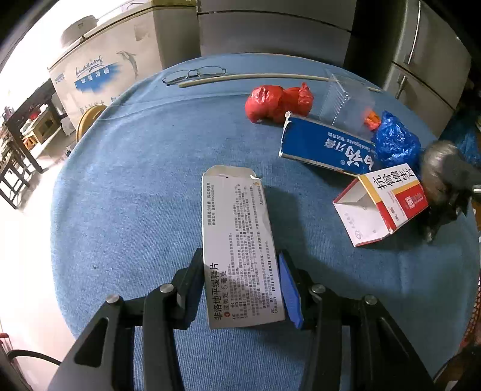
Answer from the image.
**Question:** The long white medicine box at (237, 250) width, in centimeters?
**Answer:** 4.5 cm

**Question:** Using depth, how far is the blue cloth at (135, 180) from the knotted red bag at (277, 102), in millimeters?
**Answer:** 169 mm

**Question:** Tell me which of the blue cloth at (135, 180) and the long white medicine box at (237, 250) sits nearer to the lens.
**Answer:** The long white medicine box

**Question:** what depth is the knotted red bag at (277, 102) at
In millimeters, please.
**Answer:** 176 mm

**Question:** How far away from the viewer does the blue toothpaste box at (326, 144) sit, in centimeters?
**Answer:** 13.5 cm

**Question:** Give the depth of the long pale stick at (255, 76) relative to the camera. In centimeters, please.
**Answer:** 30.3 cm

